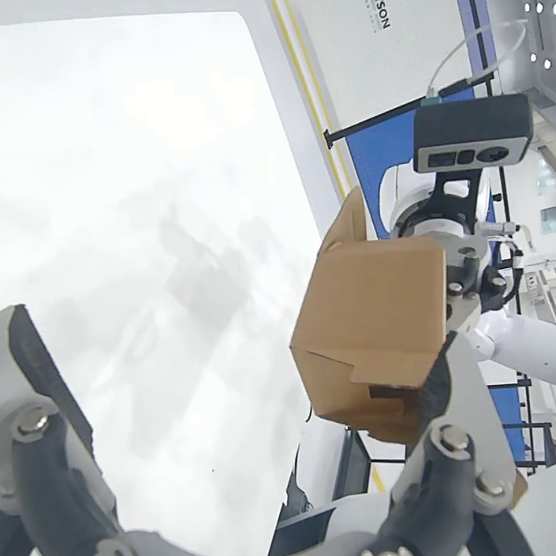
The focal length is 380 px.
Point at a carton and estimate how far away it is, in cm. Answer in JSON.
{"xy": [371, 323], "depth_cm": 20.3}
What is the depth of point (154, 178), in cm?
38.4
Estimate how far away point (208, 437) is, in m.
0.407
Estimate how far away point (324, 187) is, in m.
2.858
